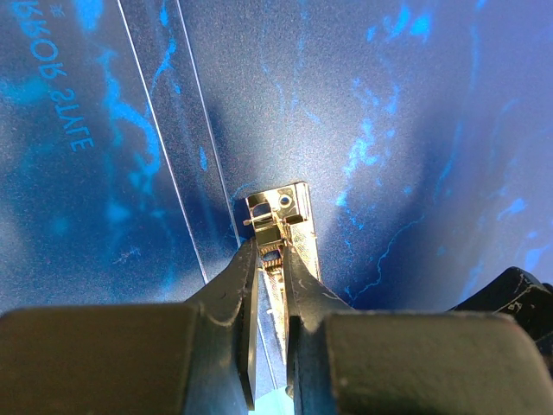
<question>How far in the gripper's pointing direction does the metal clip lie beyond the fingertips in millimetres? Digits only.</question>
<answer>13</answer>
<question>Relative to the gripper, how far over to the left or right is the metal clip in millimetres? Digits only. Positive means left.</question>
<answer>-3</answer>
